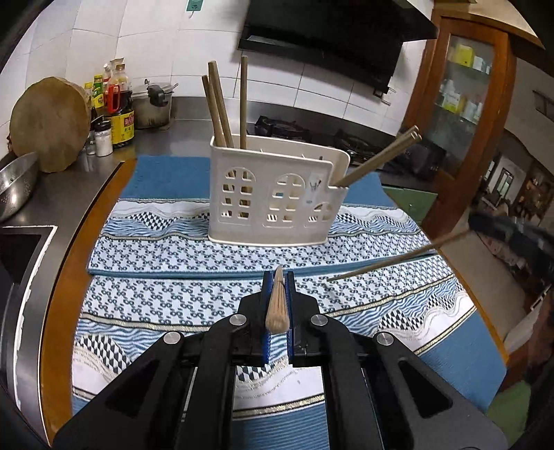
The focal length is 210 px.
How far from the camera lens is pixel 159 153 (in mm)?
542

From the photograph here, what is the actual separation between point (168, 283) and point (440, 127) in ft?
5.319

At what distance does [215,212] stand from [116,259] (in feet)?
0.525

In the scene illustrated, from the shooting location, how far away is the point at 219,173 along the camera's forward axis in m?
0.237

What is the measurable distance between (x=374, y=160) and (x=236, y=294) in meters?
0.236

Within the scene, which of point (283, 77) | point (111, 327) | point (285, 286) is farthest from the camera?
point (283, 77)

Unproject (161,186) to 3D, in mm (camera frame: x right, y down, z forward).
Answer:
(-237, -76, 378)

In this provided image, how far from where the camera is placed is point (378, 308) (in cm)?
26.8

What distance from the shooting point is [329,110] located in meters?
1.094

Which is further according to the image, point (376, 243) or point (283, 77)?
point (283, 77)

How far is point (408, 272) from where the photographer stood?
33.7cm

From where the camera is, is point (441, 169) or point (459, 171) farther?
point (441, 169)

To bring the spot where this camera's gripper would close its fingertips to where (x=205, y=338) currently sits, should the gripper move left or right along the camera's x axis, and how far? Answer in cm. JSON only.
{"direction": "left", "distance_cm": 2.7}

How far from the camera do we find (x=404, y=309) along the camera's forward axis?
272mm

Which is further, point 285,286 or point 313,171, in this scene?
point 313,171

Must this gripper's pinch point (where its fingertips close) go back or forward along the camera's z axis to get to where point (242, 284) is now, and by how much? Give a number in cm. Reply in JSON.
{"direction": "forward", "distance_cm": 13.0}

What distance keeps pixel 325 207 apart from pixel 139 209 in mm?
310

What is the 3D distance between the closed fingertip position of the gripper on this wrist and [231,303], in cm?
13.3

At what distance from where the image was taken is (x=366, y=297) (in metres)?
0.281

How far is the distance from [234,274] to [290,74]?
1055 millimetres

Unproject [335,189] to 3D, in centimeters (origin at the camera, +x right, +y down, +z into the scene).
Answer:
(7.6, -4.7, 28.1)

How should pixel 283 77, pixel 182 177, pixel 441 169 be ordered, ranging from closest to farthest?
1. pixel 182 177
2. pixel 283 77
3. pixel 441 169

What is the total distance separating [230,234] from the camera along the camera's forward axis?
297 mm

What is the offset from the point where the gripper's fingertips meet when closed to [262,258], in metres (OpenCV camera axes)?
(-0.024, 0.014, 0.166)

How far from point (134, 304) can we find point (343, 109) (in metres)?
1.317

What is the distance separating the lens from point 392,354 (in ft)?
0.180

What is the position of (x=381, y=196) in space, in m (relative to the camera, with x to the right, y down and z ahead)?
(0.290, -0.079, 0.555)
